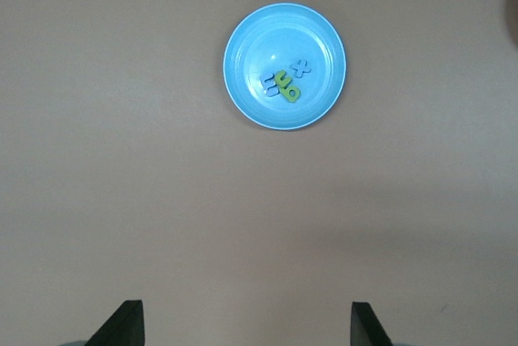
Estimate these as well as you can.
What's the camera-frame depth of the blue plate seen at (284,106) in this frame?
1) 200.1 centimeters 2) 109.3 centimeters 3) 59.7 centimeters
3

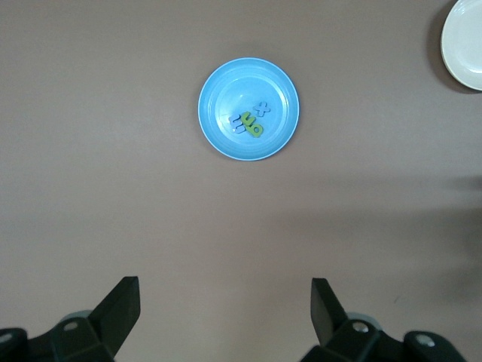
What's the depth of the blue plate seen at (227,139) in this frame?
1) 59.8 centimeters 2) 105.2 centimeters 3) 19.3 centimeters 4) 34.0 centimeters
1

